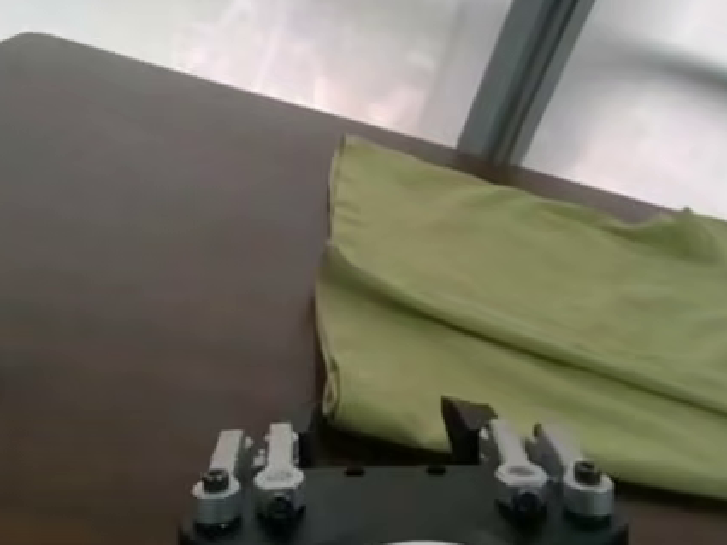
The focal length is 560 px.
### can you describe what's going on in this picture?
a folded yellowish-green piece of fabric, maybe a garment, lies on a dark brown table. the black and silver parts of a gripper show at the bottom edge. behind the table there's a bright, pale background with a grey bar or frame running through it.

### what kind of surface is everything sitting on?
a dark brown table

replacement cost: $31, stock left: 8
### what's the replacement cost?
$31

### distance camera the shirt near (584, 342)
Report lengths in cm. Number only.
34.8

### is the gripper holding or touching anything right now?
it's right by the fabric, but a grip isn't clear

